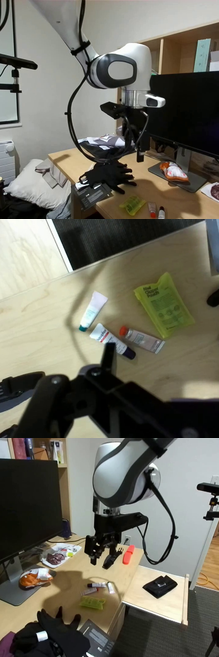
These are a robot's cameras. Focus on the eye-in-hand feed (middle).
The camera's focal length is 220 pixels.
(1) What's the z-distance of the red-capped tube located at (142, 339) from the camera? Answer in a sentence.
Solution: From where the picture was taken, the red-capped tube located at (142, 339) is about 37.3 cm away.
(2) Is pixel (5, 356) farther from the camera than pixel (129, 410), or is it the other way around? Answer in a sentence.
Solution: Between pixel (5, 356) and pixel (129, 410), the more distant from the lens is pixel (5, 356).
(3) What depth would a depth sensor at the camera report for the yellow pouch located at (165, 305)? Answer in a sentence.
Solution: The estimated depth of the yellow pouch located at (165, 305) from the camera is 35.0 cm.
(4) Is the white tube located at (93, 310) less than 70 cm from the camera?
Solution: yes
